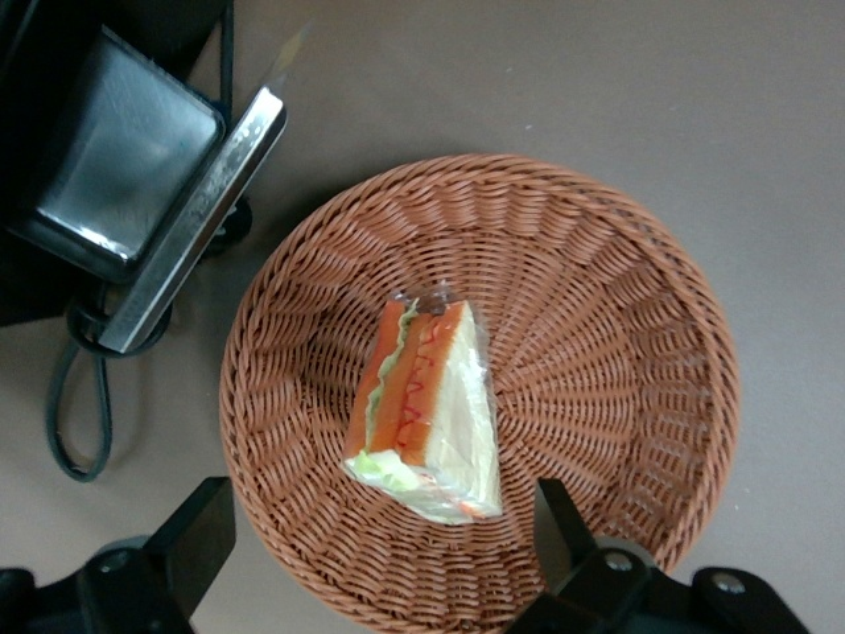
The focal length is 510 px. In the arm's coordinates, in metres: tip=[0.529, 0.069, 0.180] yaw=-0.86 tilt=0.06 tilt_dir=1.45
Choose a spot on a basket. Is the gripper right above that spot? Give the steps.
Basket: pixel (608, 344)
Where the gripper would land: (401, 433)
Offset right in the image ~ 0.120 m
Offset up in the image ~ 0.020 m
Image right, in the arm's axes = (cos(yaw), sin(yaw)) = (cos(-0.86), sin(-0.86)) = (0.652, -0.758)
Image up, in the arm's axes = (-sin(yaw), cos(yaw)) = (0.758, 0.652)
Move = offset right * image right + offset up * image up = 0.120 * (0.652, -0.758) + 0.020 * (0.758, 0.652) = (0.093, -0.078) m
Target = tip + move = (0.529, 0.069) + (0.093, -0.078) = (0.622, -0.009) m
Distance to move = sqrt(0.093**2 + (-0.078)**2) = 0.121 m
Lined up (within 0.02 m)? 0.121 >= 0.02, so no
